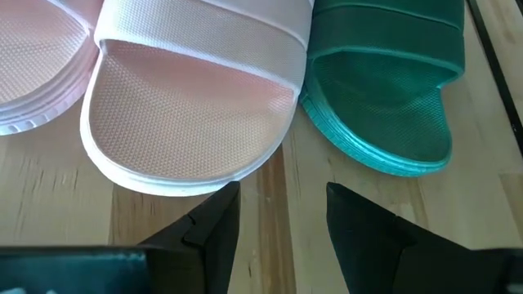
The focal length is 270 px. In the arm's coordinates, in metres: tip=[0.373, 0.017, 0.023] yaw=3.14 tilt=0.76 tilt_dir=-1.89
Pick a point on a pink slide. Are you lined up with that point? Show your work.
Pink slide: pixel (192, 106)
Going straight down, the gripper lands at: (262, 208)
Error right in the picture ≈ -0.041 m
Error up in the picture ≈ 0.042 m
Picture right, in the arm's axes = (cos(yaw), sin(yaw)) = (cos(3.14), sin(3.14)) = (-1.000, 0.002)
Picture up, in the arm's axes = (-sin(yaw), cos(yaw)) = (-0.002, -1.000)
Move = error right × picture right + error up × picture up = -0.041 × (-1.000, 0.002) + 0.042 × (-0.002, -1.000) = (0.041, -0.042) m
New position = tip + move = (0.373, 0.017) + (0.041, -0.042) = (0.414, -0.025) m
Distance to move = √(0.041² + (-0.042)²) = 0.059 m
Lined up (within 0.02 m)? 0.059 ≥ 0.02, so no
